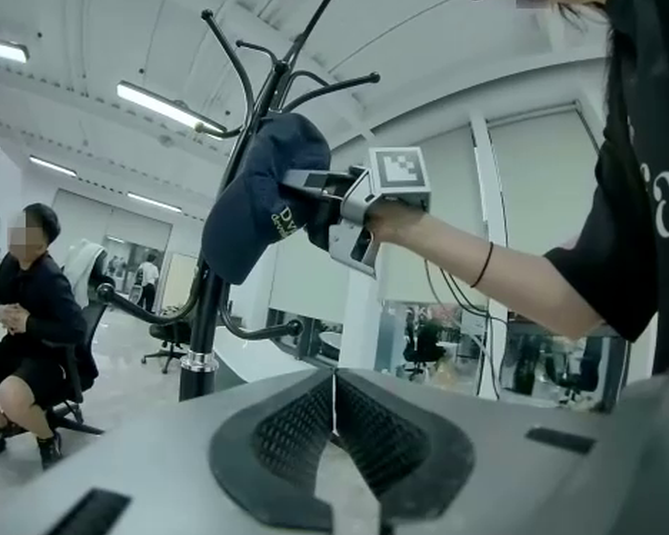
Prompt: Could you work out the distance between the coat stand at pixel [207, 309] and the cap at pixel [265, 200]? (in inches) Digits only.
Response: 6.8

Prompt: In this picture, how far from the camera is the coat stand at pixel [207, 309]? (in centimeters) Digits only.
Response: 27.6

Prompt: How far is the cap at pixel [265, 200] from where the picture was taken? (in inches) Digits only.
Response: 10.1

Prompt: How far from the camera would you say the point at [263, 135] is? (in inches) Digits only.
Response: 10.4

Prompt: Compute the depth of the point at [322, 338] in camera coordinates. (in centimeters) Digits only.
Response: 244.2

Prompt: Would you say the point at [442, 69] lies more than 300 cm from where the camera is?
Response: No.

